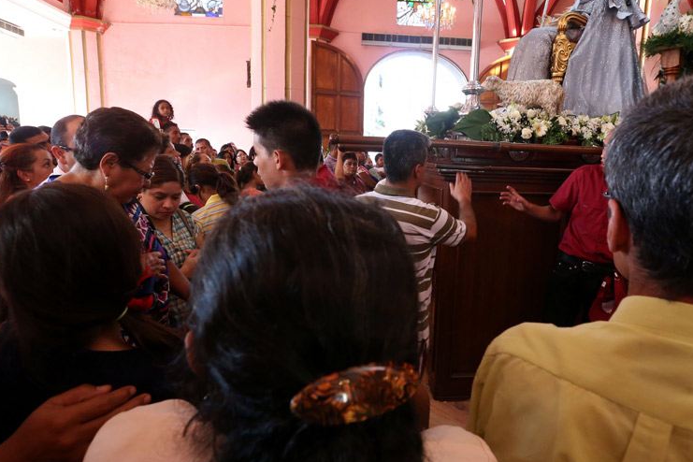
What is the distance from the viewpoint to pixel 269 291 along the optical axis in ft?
1.70

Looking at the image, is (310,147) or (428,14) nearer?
(310,147)

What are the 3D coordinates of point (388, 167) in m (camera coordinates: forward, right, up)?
(2.34, 0.22, 0.32)

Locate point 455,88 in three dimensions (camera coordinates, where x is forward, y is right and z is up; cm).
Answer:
(1285, 310, 402)

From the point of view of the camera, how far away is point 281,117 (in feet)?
7.40

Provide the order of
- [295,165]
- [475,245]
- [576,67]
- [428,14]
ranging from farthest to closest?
[428,14] → [576,67] → [475,245] → [295,165]

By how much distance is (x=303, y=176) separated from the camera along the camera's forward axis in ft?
7.57

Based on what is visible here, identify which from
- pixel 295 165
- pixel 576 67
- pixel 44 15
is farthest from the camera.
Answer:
pixel 44 15

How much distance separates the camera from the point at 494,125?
8.92ft

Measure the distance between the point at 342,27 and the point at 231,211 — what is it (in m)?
12.6

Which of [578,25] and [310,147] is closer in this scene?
[310,147]

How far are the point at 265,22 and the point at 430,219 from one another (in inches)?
160

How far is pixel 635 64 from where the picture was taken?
3.39 meters

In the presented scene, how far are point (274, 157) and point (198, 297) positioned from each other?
1724 millimetres

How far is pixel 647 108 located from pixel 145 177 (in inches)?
69.0

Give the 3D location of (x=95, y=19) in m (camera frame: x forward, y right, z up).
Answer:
(10.91, -5.62, 4.79)

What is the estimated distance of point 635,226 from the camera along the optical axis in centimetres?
73

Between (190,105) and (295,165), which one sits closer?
(295,165)

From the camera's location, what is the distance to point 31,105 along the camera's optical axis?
461 inches

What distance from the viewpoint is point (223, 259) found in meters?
0.57

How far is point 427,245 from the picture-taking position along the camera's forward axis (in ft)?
7.43

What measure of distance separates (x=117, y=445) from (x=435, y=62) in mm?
3493

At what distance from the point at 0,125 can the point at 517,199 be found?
27.8 feet
